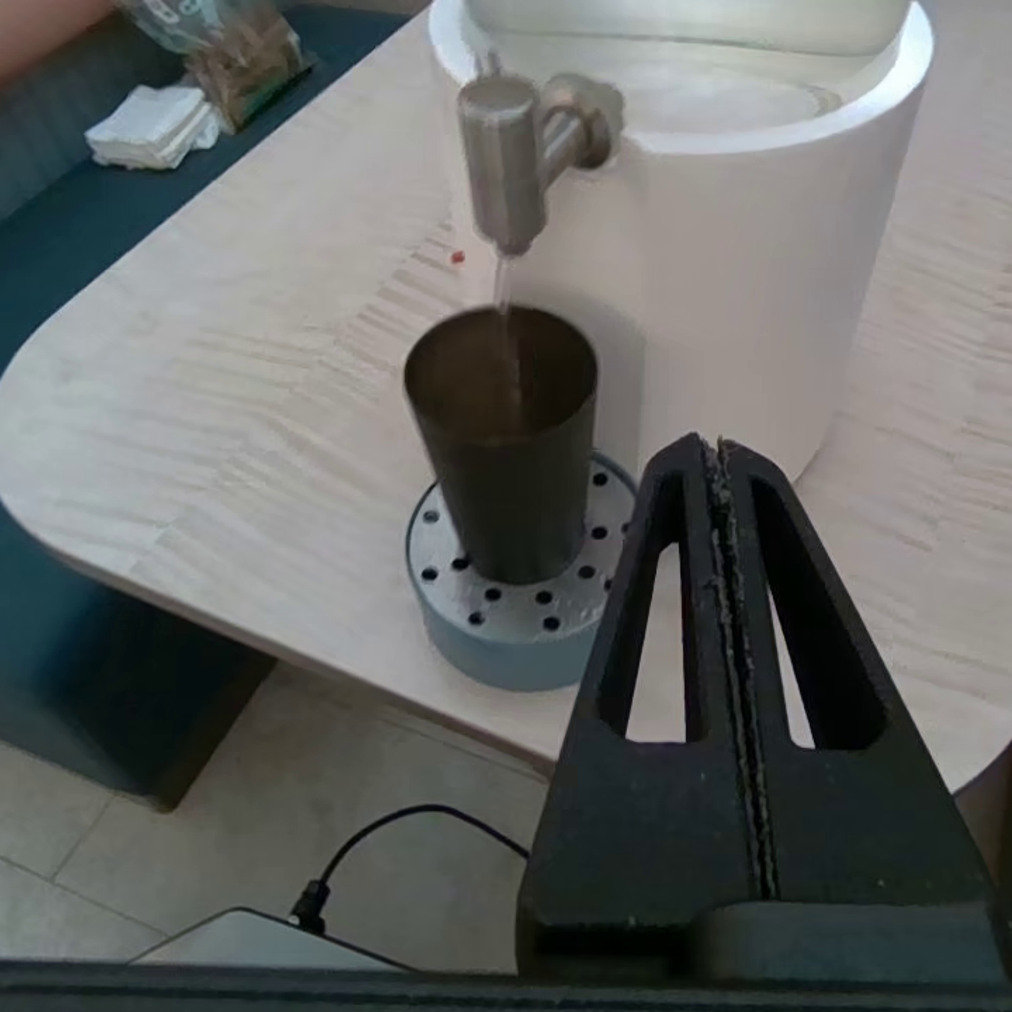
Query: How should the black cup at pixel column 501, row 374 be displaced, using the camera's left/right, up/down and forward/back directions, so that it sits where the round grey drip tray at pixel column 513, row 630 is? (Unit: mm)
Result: Right 3 mm, down 114 mm, forward 22 mm.
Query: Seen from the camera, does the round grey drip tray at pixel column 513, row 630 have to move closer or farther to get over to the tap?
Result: Closer.
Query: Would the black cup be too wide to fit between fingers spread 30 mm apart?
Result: Yes.
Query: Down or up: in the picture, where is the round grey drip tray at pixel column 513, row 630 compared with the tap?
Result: Down.
